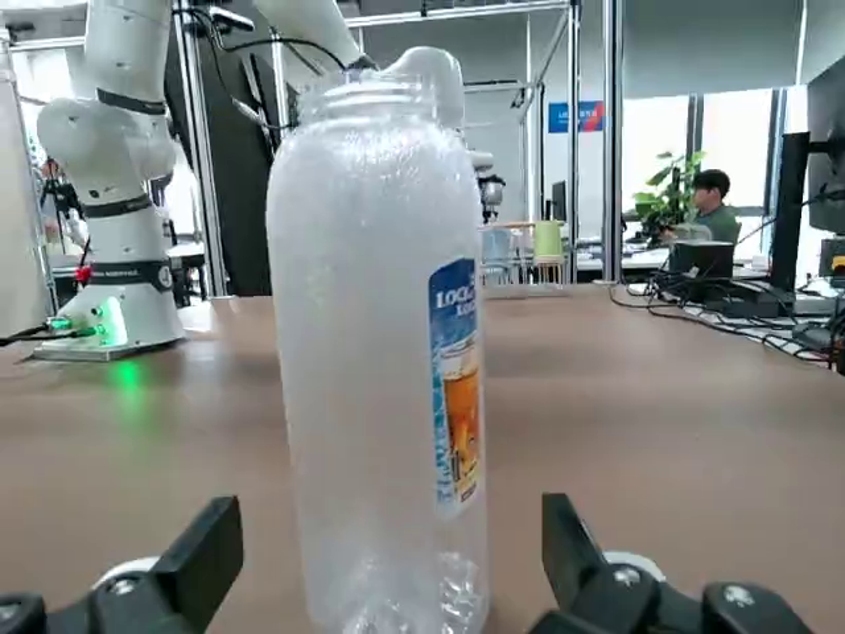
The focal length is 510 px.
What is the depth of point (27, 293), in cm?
145.1
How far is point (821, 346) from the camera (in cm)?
65.5
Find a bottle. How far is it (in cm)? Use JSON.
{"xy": [374, 204], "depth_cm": 18.0}
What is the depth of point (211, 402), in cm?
58.9
